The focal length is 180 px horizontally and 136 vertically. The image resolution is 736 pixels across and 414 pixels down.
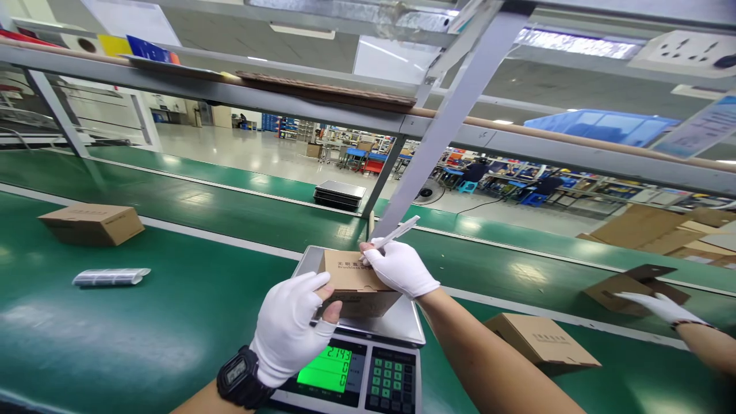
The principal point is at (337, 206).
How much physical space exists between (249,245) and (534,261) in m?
1.270

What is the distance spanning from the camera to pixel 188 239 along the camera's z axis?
59.1 centimetres

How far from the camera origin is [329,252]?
0.330m

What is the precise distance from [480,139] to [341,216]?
67.9 centimetres

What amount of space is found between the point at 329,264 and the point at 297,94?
0.416 meters

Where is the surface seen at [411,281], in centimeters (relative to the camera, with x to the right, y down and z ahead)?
(9.8, 13.1, 23.7)

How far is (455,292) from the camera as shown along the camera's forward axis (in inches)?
22.80

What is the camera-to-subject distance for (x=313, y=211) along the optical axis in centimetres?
88.6

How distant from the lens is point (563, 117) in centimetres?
36.5

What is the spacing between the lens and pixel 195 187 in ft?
3.282

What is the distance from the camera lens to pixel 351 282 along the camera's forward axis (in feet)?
0.874

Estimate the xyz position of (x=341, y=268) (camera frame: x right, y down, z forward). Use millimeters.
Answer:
(7, 134, 294)

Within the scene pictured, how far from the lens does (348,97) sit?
32.9 centimetres

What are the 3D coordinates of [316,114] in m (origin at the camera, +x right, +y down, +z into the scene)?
(-0.042, -0.242, 0.355)

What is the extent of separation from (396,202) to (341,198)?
1.913 feet

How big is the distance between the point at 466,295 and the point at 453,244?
1.213 ft

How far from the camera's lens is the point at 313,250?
465mm
